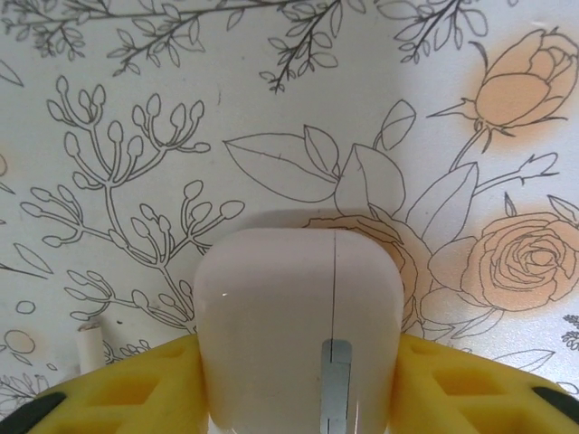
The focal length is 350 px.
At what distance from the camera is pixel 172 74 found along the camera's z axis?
72 millimetres

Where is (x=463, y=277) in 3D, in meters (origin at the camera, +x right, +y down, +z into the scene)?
(0.041, 0.014, 0.083)

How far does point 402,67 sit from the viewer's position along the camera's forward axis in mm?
68

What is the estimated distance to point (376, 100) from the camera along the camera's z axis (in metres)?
0.071

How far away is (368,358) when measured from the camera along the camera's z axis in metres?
0.076

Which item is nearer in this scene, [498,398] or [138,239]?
[498,398]

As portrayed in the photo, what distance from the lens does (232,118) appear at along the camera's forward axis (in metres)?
0.074

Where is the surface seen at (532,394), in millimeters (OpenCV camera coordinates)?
(42, 31, 60)

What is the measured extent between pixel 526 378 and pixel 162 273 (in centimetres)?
8.3

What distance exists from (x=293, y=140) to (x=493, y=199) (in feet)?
0.148

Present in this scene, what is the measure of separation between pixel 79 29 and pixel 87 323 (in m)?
0.075

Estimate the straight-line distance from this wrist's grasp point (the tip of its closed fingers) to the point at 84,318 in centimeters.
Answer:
6.0

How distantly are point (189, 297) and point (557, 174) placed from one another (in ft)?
0.294

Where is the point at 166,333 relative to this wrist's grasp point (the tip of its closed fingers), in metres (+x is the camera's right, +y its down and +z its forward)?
(-0.036, -0.003, 0.004)

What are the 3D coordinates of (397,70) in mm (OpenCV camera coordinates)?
(21, -29, 68)

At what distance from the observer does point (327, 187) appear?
78mm

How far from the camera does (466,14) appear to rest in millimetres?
64

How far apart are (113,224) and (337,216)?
0.055 meters

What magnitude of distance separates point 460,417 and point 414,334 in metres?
0.036

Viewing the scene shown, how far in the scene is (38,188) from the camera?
84 millimetres

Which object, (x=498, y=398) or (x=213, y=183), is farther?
(x=213, y=183)

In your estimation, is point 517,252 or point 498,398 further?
point 517,252

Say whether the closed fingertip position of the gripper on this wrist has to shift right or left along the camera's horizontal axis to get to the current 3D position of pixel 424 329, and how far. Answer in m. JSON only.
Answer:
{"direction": "right", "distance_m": 0.033}

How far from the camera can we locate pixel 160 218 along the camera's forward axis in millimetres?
85
